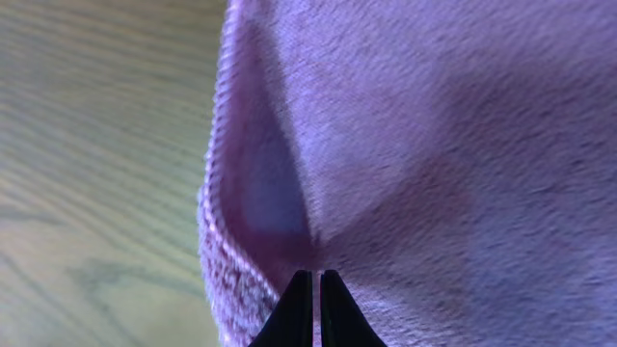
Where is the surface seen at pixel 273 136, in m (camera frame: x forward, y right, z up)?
(0.095, -0.011, 0.011)

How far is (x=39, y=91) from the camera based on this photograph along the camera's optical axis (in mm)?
129

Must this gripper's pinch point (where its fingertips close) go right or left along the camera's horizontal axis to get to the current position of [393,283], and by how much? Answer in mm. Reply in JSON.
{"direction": "right", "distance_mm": 26}

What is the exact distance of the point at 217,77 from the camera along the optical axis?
0.317 ft

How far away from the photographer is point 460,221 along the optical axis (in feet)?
0.27

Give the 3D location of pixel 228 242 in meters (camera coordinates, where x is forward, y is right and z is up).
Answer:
(0.104, -0.028, -0.023)

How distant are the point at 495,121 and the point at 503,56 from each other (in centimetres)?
1.5

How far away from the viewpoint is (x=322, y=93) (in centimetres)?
8.6

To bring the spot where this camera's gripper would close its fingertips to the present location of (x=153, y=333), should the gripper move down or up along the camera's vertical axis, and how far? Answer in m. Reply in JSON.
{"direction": "down", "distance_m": 0.047}

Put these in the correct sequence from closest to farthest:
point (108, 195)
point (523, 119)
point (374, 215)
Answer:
point (523, 119) → point (374, 215) → point (108, 195)

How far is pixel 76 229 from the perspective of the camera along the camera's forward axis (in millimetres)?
152

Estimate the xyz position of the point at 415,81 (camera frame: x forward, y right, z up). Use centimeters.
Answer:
(7.7, 2.5, 2.3)

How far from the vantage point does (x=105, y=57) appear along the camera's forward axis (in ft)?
0.36

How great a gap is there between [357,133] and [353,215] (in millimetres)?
25

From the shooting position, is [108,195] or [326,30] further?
[108,195]

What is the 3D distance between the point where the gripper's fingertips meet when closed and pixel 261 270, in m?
0.02

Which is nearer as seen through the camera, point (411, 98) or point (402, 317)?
point (411, 98)

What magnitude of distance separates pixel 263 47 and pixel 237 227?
0.06 m

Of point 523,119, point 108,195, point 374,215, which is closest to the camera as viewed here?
point 523,119

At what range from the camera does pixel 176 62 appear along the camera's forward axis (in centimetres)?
10.0

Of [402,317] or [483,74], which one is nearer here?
[483,74]

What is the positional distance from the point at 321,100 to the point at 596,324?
9.2 centimetres

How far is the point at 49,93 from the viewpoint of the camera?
128 mm

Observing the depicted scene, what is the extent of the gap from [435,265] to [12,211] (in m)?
0.21

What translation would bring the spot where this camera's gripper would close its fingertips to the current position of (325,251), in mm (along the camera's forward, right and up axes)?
(6, 5, 9)

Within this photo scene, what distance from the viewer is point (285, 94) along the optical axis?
9.0 cm

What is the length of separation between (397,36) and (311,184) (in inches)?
1.84
